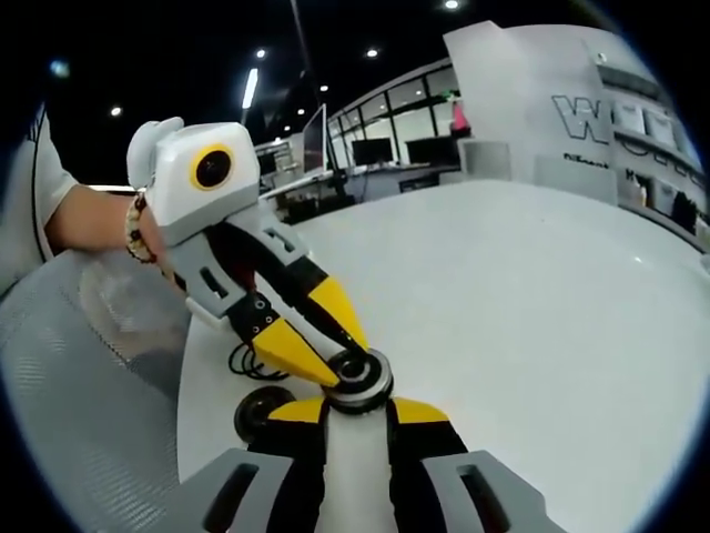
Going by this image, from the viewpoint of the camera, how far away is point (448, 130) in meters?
2.665

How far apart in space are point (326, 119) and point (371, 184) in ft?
5.521

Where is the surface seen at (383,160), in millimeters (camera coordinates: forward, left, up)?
(2551, -309, 1501)

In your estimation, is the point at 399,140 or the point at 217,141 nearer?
the point at 217,141

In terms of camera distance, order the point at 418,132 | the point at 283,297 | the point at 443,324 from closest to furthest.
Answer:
the point at 283,297 → the point at 443,324 → the point at 418,132

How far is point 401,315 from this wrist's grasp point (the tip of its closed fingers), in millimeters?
83

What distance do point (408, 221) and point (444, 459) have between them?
0.425 m

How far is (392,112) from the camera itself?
3238mm

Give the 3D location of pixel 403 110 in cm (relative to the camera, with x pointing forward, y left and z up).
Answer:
(306.3, -75.5, 288.9)

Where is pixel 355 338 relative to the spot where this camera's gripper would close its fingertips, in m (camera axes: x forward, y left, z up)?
(0.004, 0.005, 0.032)

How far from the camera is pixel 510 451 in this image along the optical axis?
0.076 metres

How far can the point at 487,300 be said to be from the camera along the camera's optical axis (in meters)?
0.187

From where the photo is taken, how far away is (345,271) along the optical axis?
0.946ft

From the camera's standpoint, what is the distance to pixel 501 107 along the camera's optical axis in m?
1.452

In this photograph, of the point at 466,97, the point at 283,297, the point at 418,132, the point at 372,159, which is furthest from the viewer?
the point at 418,132

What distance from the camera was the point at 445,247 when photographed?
30.1 centimetres

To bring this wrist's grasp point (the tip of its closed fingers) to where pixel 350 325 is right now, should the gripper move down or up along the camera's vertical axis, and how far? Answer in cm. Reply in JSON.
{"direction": "up", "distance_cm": 3.8}

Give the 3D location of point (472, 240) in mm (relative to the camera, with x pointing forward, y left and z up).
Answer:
(306, -165, 63)

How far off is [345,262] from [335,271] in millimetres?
26

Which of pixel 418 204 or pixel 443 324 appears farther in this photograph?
pixel 418 204

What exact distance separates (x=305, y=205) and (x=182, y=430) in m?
3.697

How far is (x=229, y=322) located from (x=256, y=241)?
0.055m

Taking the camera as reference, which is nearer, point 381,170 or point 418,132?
point 381,170

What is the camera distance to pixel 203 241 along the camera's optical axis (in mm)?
119

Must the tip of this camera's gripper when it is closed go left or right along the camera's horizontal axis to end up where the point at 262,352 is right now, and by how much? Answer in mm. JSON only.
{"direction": "left", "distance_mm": 52}

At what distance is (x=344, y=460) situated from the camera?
0.316ft

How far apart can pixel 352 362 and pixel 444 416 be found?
0.065m
